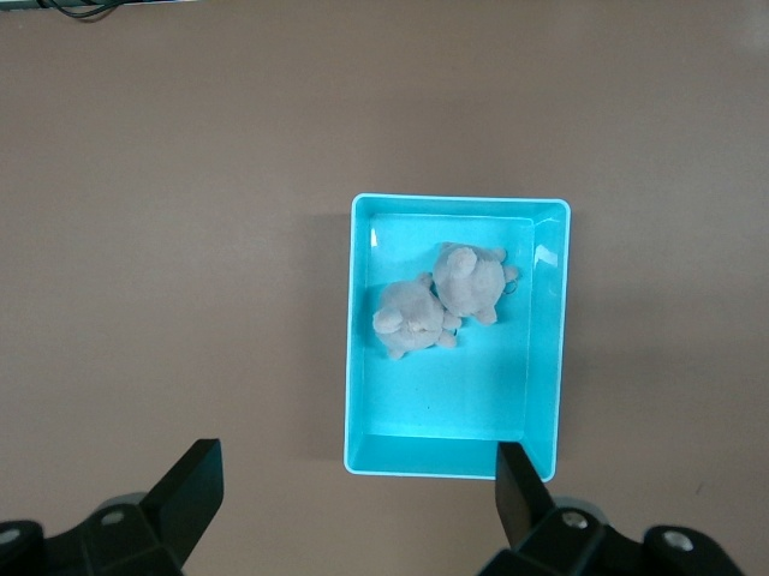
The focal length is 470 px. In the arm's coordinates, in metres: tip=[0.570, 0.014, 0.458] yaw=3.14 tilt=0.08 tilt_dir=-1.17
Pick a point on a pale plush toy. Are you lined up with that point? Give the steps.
Pale plush toy: at (412, 321)
Where the gripper would land: (391, 339)
Offset right in the image ~ 0.027 m
Offset up in the image ~ 0.023 m
Image right, in the arm's axes = (cos(yaw), sin(yaw)) = (cos(3.14), sin(3.14)) = (-1.000, 0.002)
Image up, in the arm's axes = (-sin(yaw), cos(yaw)) = (-0.002, -1.000)
Move = offset right * image right + offset up * image up = 0.027 * (-1.000, 0.002) + 0.023 * (-0.002, -1.000) = (-0.027, -0.023) m
New position = tip + move = (0.570, 0.014) + (-0.027, -0.023) = (0.543, -0.009) m
Distance to move = sqrt((-0.027)**2 + (-0.023)**2) = 0.035 m
Lined up (within 0.02 m)? 0.035 >= 0.02, so no
